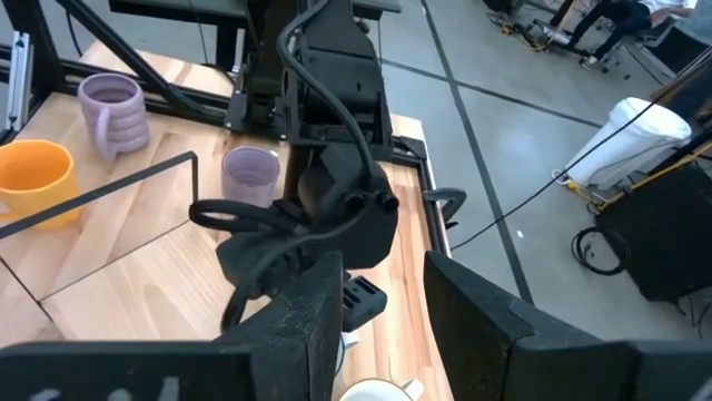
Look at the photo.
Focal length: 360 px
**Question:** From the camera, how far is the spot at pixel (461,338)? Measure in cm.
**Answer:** 8 cm, roughly.

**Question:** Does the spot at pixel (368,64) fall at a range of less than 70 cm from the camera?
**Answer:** yes

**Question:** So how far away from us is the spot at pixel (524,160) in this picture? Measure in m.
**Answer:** 2.68 m or so.

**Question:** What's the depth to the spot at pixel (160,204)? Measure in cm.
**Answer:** 58 cm or so.

